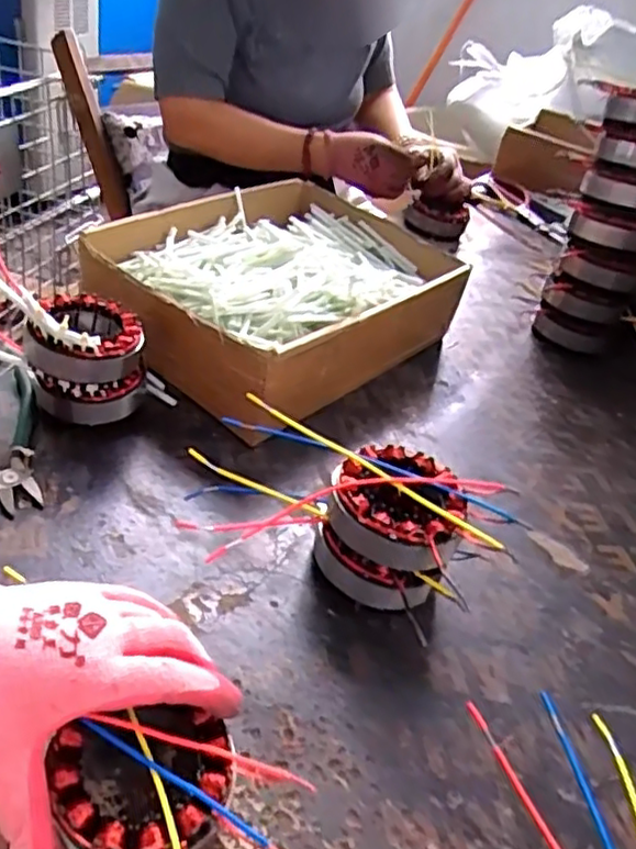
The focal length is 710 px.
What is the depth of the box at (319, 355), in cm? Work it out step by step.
Edges: (145, 338), (470, 266)
Real size ≈ 32.8 cm
Size in the image = √((470 − 145)² + (338 − 266)²) = 333 px
Distance from the camera = focal length × real size / size in the image = 710 × 32.8 / 333 = 69.9 cm
